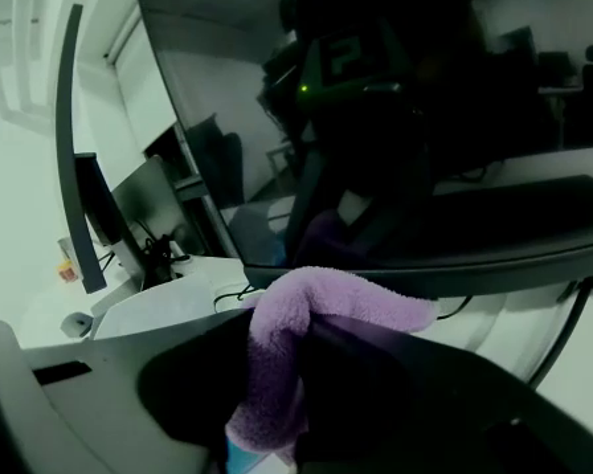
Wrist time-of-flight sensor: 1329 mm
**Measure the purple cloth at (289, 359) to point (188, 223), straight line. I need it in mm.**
392

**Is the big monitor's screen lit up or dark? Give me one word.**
dark

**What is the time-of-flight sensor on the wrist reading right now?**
1329 mm

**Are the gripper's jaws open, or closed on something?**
closed on the cloth

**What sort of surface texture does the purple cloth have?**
soft and fuzzy

